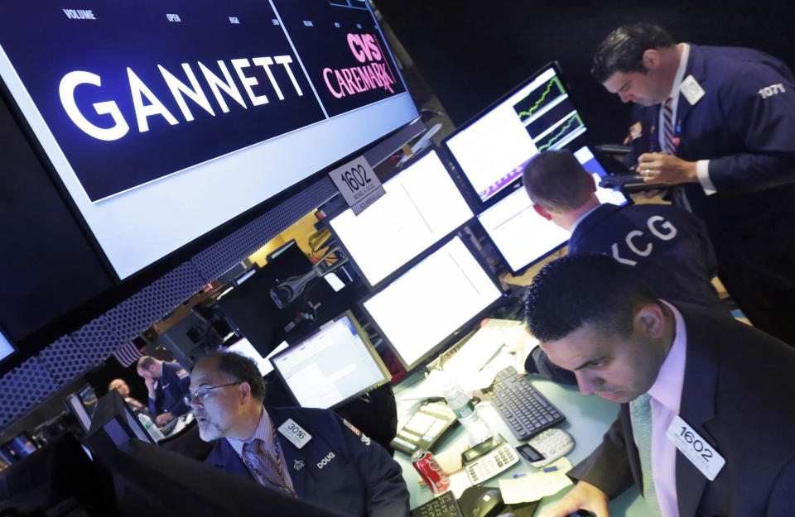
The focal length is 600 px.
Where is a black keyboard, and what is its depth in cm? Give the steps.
Position in the image: (522, 404)
Edge pixels: (494, 378), (546, 428)
Apparent size = √((546 − 494)² + (428 − 378)²) = 72 px
Actual size ≈ 20.1 cm
Distance from the camera = focal length × actual size / apparent size = 600 × 20.1 / 72 = 167.5 cm
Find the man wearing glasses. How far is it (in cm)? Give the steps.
Position in the image: (291, 442)
Edge pixels: (191, 386), (408, 510)
Apparent size = √((408 − 191)² + (510 − 386)²) = 250 px
Actual size ≈ 70.1 cm
Distance from the camera = focal length × actual size / apparent size = 600 × 70.1 / 250 = 168.2 cm
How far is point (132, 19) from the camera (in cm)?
99.1
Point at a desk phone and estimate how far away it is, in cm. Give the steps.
Position in the image: (425, 428)
Edge pixels: (393, 448), (452, 410)
Apparent size = √((452 − 393)² + (448 − 410)²) = 70 px
Actual size ≈ 20.9 cm
Distance from the camera = focal length × actual size / apparent size = 600 × 20.9 / 70 = 179.1 cm
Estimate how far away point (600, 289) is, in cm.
110.9
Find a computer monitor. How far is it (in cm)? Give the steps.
Position in the image: (532, 227)
Edge pixels: (496, 247), (605, 174)
Apparent size = √((605 − 496)² + (247 − 174)²) = 131 px
Actual size ≈ 45.1 cm
Distance from the camera = focal length × actual size / apparent size = 600 × 45.1 / 131 = 206.6 cm
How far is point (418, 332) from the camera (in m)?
1.90
